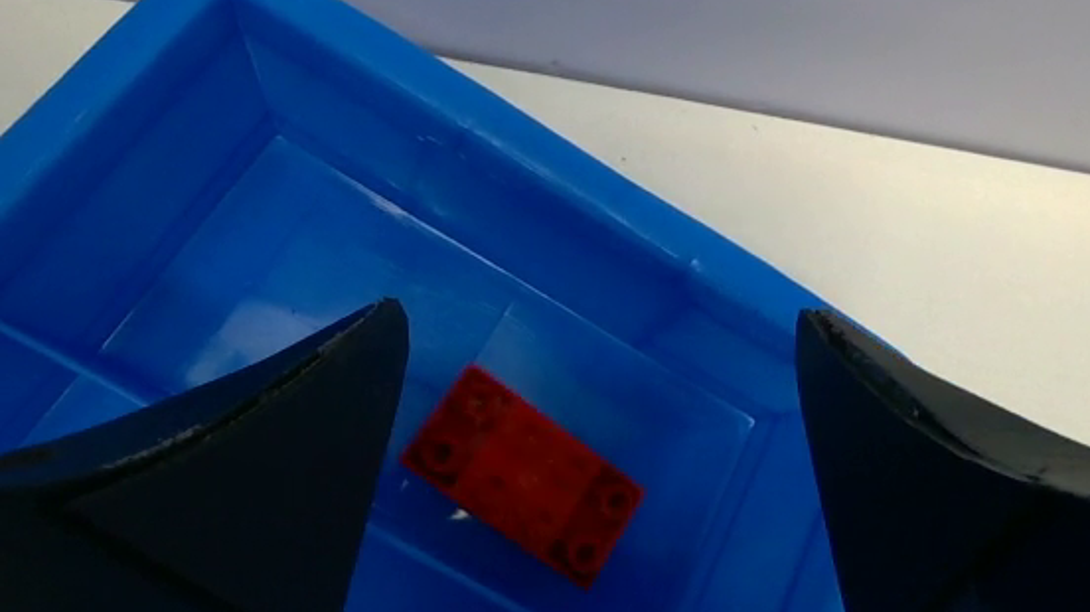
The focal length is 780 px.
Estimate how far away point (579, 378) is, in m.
0.242
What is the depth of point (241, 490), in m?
0.088
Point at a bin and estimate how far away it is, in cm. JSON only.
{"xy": [494, 154], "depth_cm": 17.7}
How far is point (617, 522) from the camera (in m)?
0.213
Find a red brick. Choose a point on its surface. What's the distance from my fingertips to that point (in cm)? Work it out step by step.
Where the fingertips would meet: at (598, 319), depth ≈ 14.9 cm
Red brick: at (524, 474), depth ≈ 21.1 cm
Forward = object depth - fingertip depth = 21.1 - 14.9 = 6.2 cm
Right of the fingertips ≈ -2.3 cm
Down from the fingertips ≈ 5.0 cm
Straight-line distance = sqrt(forward^2 + right^2 + down^2) = sqrt(6.2^2 + (-2.3)^2 + 5.0^2) = 8.3 cm
